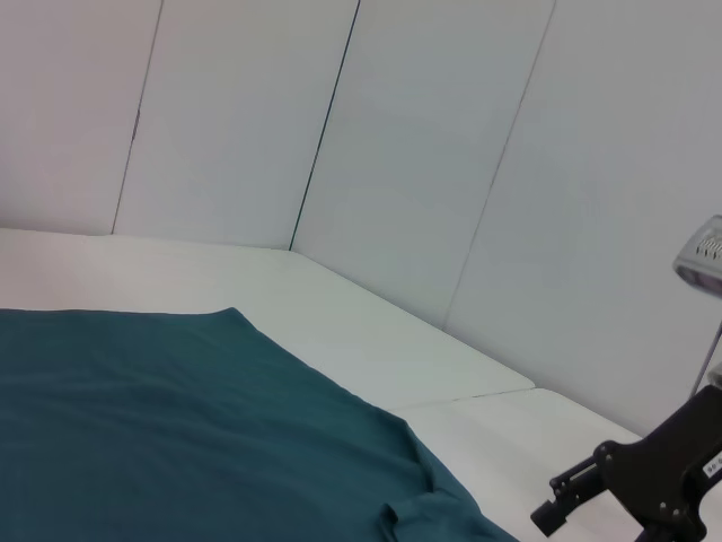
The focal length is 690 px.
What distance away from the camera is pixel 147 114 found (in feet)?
3.361

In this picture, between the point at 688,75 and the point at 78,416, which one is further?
the point at 688,75

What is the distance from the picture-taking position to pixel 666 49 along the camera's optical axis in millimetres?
869

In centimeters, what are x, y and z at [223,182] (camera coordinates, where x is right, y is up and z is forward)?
(-22.0, 15.7, 116.9)

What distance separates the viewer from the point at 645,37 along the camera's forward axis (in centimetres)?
88.6

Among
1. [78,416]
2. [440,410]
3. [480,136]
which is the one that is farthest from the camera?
[480,136]

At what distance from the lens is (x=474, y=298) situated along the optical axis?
3.505 feet

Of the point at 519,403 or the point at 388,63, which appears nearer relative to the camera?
the point at 519,403

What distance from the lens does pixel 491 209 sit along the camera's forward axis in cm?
104.3

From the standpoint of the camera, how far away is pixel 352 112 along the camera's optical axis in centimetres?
122.8

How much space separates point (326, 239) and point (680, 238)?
62.8 cm

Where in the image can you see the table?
(372, 340)

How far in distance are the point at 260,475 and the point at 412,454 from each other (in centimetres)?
16.7

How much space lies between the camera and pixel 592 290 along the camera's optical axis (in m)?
0.937

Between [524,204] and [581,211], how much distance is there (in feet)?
0.289

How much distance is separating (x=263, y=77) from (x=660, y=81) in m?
0.601

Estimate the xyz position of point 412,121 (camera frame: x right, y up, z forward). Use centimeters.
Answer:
(9.7, 25.4, 113.7)

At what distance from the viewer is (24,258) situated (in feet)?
2.778
